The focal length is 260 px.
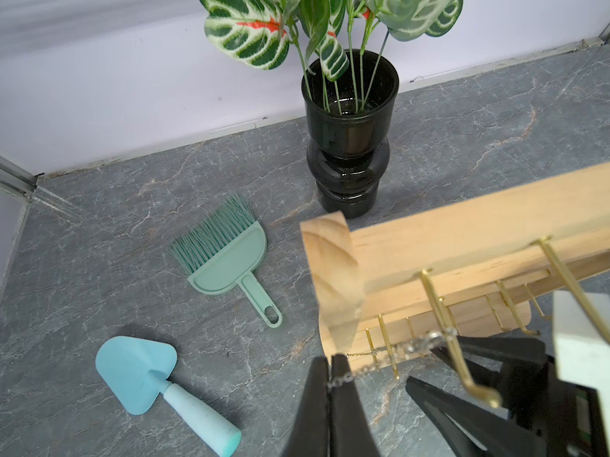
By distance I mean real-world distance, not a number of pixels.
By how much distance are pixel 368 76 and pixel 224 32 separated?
0.147m

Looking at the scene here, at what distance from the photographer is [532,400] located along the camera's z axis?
152 millimetres

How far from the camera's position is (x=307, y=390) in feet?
0.253

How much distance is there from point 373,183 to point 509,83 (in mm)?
380

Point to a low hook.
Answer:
(439, 308)

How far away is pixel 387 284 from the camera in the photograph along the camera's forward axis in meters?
0.081

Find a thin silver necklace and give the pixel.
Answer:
(365, 368)

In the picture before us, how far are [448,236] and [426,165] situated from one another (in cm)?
37.2

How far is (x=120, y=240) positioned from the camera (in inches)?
16.62

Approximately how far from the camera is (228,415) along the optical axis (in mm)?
303

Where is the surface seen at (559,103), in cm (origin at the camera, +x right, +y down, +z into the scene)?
(44.7, -20.6, 41.5)

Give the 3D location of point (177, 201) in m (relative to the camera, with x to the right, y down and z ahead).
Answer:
(-0.207, -0.042, 0.439)

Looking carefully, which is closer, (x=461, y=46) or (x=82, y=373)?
(x=82, y=373)

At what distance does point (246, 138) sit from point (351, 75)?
0.271 meters

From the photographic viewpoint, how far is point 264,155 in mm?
454

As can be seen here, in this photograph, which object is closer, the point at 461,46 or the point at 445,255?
the point at 445,255

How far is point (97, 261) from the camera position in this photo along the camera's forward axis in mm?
413

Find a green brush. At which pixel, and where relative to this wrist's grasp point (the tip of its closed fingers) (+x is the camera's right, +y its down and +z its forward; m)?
(227, 258), offset (-0.116, -0.010, 0.281)

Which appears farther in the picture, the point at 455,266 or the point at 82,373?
the point at 82,373

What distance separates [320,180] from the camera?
0.315 metres

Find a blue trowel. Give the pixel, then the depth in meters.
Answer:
(140, 372), 0.326 meters
